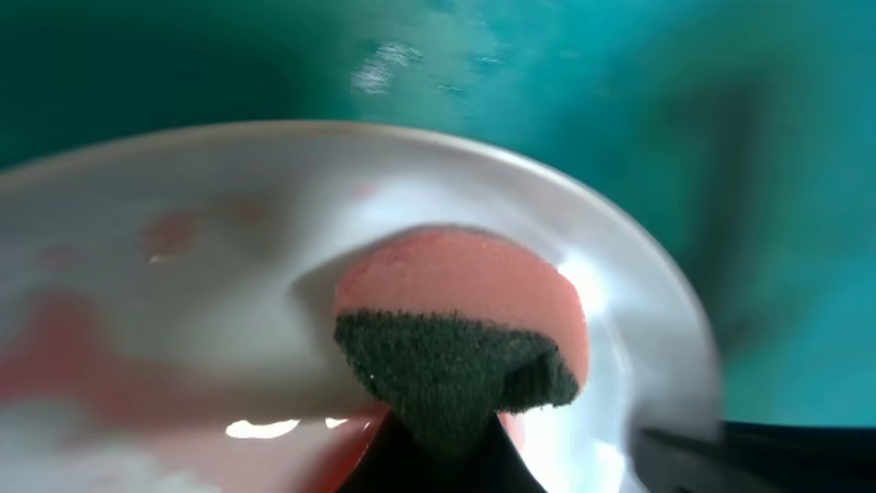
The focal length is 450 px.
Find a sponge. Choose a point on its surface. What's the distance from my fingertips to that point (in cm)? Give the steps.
Where the fingertips would meet: pixel (435, 405), depth ≈ 9.5 cm
Sponge: pixel (445, 374), depth ≈ 7.6 cm
Forward = object depth − fingertip depth = 7.6 − 9.5 = -1.9 cm
Right of the fingertips ≈ 0.2 cm
Down from the fingertips ≈ -1.2 cm
Total distance = √(forward² + right² + down²) = √((-1.9)² + 0.2² + (-1.2)²) = 2.3 cm
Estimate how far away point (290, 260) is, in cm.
8.4
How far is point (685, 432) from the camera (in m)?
0.11
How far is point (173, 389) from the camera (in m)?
0.09
